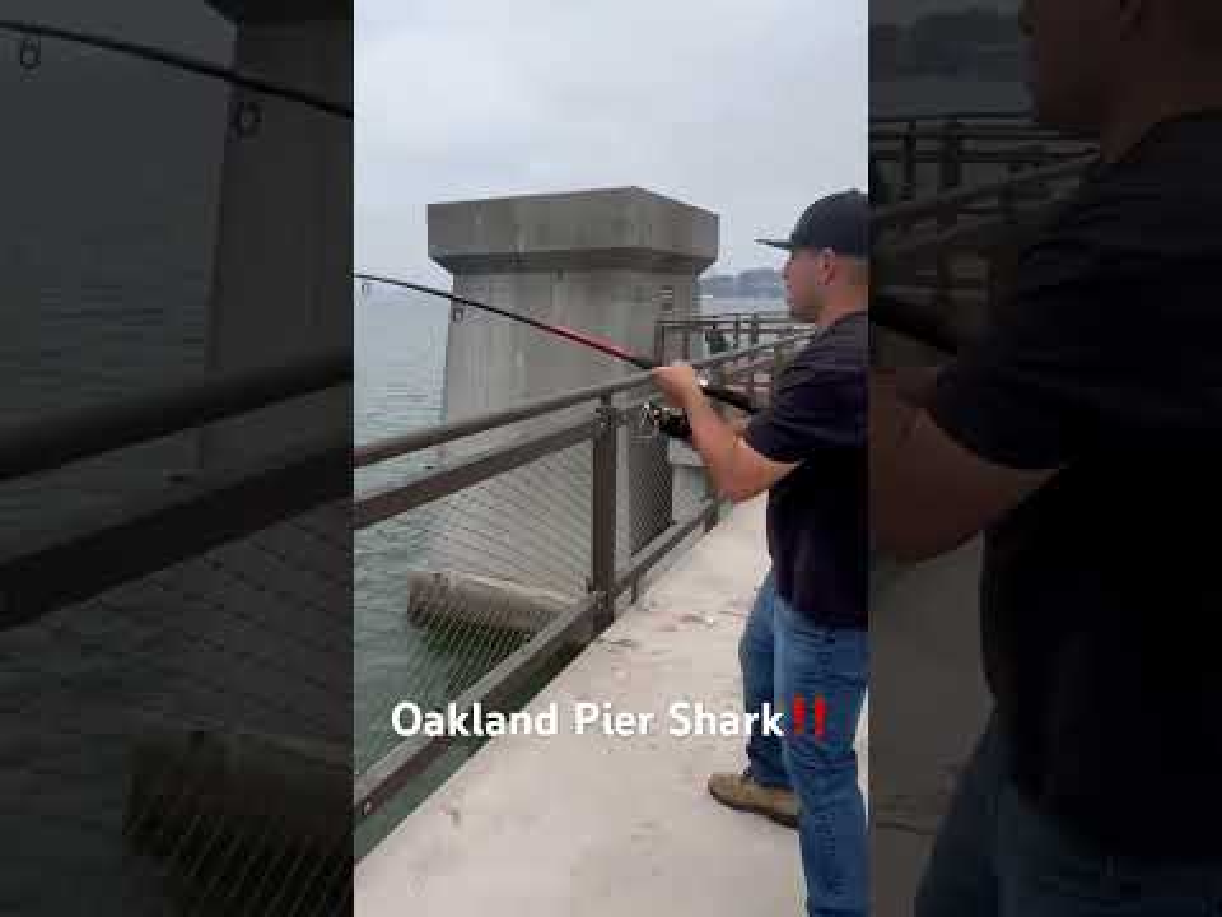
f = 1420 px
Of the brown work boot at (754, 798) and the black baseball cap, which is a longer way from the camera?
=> The brown work boot.
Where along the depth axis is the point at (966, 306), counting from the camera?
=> 1.85m.
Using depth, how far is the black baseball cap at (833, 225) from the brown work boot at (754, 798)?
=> 1.54m.
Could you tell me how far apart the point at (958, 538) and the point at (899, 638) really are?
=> 0.15m.
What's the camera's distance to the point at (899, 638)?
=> 1.89m.
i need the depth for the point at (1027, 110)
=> 1.85m.
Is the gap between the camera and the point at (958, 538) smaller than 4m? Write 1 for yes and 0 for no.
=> 1
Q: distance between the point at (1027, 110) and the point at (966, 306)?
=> 0.27m.
